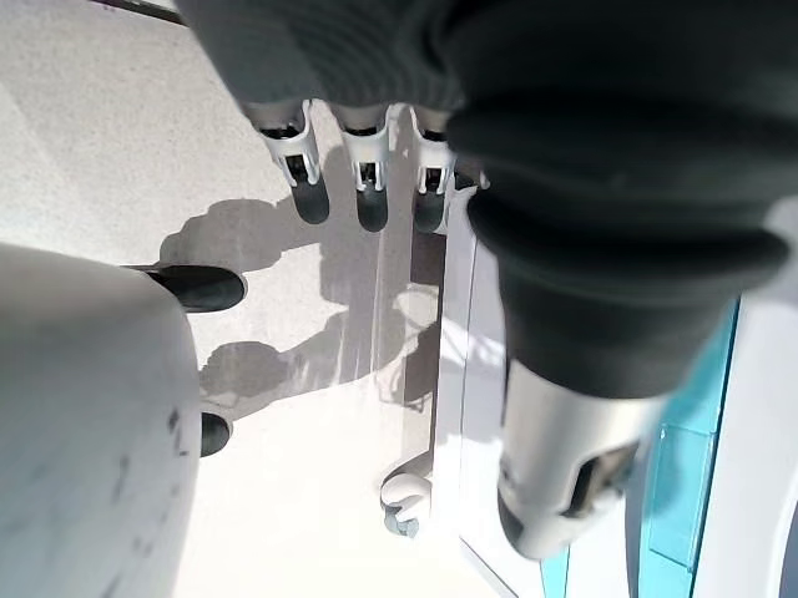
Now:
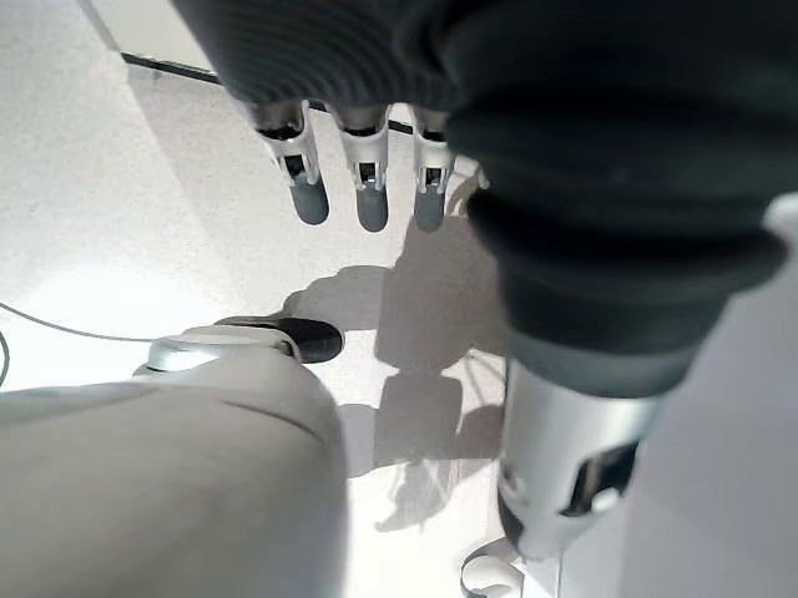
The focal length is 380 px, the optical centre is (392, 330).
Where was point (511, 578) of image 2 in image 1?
[423, 489]
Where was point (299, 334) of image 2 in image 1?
[192, 281]
